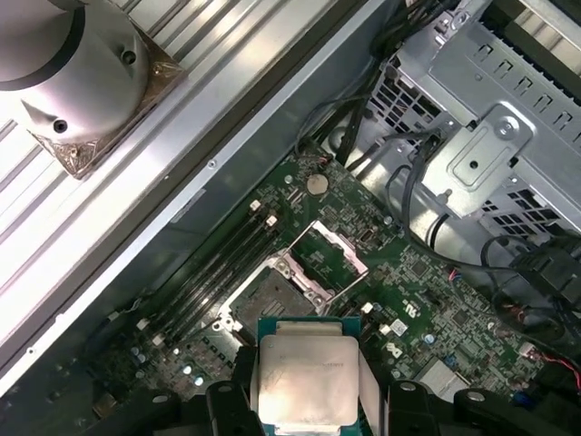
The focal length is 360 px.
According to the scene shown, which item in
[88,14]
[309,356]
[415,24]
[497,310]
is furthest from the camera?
[497,310]

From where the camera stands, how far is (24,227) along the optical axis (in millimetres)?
369

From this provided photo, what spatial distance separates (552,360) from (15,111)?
53.0 centimetres

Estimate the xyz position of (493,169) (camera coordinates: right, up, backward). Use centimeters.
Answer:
(14.8, 3.8, -25.8)

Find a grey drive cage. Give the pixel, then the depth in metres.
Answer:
[489, 153], 0.259 metres

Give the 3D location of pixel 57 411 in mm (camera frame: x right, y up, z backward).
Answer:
(-160, -131, -247)

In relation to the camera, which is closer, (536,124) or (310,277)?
(536,124)

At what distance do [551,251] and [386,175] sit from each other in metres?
0.15

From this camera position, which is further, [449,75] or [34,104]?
[34,104]

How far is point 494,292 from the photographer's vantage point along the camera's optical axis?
0.33m

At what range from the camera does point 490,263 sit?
1.140ft

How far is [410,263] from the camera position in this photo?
1.098 feet

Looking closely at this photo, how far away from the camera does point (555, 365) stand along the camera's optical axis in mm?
318

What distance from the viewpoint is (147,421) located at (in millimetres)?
96

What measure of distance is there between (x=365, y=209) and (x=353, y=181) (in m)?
0.03

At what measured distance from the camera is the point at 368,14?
0.20 metres

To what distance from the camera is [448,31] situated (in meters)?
0.26

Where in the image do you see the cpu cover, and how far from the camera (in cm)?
(334,252), 33.7 cm

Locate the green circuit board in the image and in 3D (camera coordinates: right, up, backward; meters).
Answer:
[436, 292], at (0.137, -0.065, -0.333)

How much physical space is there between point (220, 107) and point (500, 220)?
0.966ft
